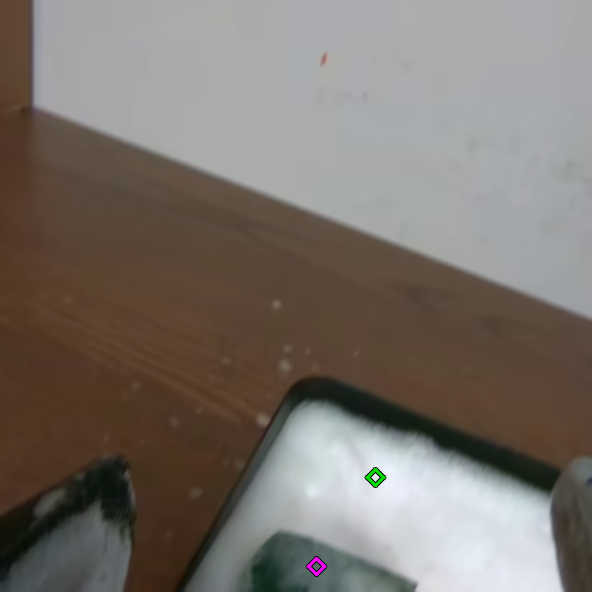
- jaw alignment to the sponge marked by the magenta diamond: 1 cm to the left, 13 cm down
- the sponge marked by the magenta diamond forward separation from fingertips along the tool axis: 8 cm
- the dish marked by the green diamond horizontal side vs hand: Right
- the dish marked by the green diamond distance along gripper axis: 14 cm
